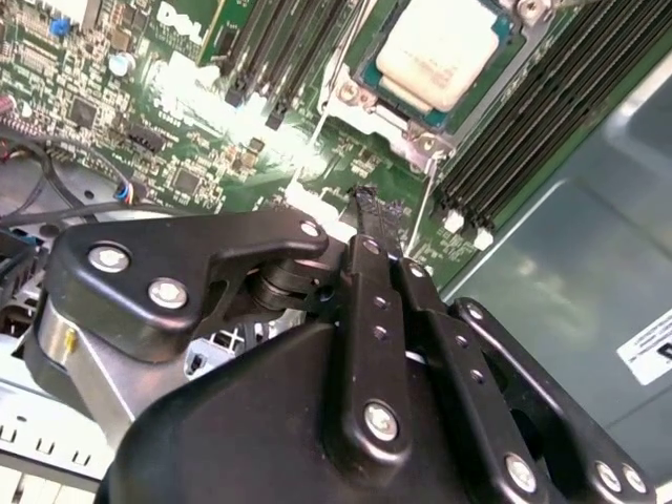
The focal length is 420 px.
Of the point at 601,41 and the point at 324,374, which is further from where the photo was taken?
the point at 601,41

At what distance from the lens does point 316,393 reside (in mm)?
70

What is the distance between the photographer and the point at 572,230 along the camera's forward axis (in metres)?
0.192

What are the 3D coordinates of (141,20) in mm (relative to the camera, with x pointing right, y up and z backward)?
(-86, 102, -184)

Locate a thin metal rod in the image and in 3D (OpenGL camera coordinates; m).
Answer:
[422,206], at (0.049, 0.024, -0.230)

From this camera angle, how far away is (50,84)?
0.653 feet

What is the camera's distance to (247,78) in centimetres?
18.9

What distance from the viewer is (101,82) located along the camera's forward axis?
0.198 m

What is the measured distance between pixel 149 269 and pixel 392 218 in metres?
0.102

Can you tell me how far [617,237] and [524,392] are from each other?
10.4 centimetres

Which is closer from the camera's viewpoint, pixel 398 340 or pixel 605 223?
pixel 398 340

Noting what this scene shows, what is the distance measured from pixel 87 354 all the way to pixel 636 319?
0.167 meters

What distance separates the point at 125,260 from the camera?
0.071 meters

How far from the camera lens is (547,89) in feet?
0.635

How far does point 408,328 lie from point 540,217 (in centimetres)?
14.4

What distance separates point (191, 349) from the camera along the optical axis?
183 millimetres

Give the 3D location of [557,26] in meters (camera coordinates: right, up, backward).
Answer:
(0.098, 0.099, -0.182)

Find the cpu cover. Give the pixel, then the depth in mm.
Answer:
(343, 92), 192 mm

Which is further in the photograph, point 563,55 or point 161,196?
point 161,196
